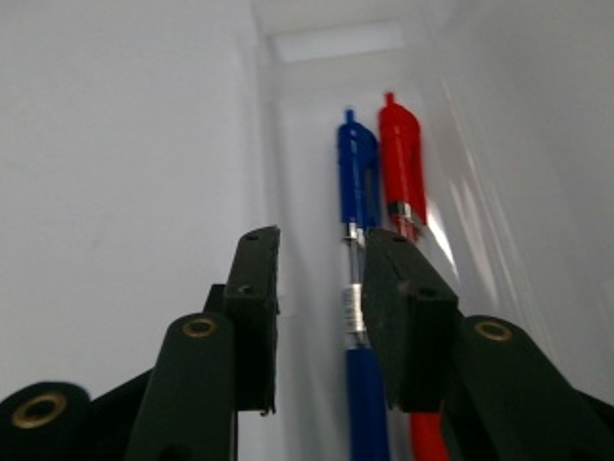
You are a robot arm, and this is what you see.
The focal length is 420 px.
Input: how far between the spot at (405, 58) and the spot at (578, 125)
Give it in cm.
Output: Approximately 7.5 cm.
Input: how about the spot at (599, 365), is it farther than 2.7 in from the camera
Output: Yes.
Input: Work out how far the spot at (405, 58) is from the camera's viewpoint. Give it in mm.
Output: The depth is 191 mm.
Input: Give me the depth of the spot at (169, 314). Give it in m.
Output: About 0.147 m.
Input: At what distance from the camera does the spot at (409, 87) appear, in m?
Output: It's 0.184 m away.
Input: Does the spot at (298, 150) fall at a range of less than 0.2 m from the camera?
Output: Yes.
